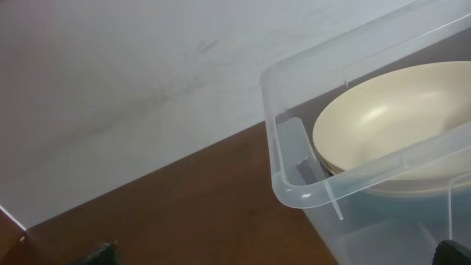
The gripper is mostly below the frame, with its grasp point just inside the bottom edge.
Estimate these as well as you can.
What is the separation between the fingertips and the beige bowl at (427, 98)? Approximately 13.4 in.
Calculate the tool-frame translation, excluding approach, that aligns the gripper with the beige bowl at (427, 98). Right by 6.7 in / down by 1.8 in.
